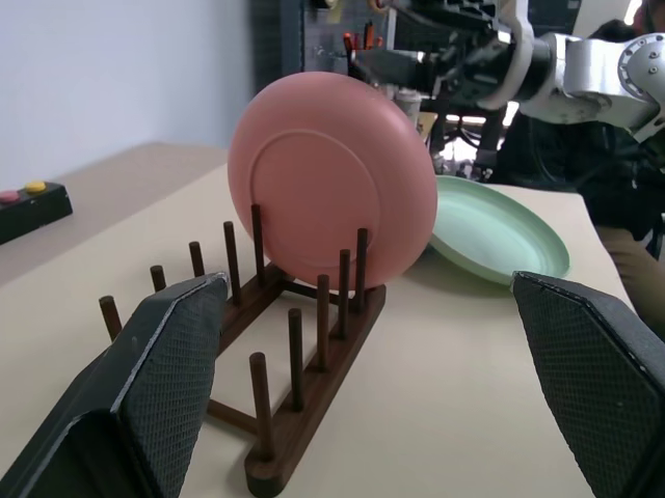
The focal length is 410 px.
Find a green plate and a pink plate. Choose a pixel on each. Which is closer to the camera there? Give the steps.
Green plate: pixel (485, 232), depth ~ 51.6 cm
Pink plate: pixel (334, 163), depth ~ 30.6 cm
Compare the depths: 30.6 < 51.6
Closer: pink plate
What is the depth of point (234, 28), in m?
1.021
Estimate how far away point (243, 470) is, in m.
0.238
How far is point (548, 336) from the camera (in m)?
0.085
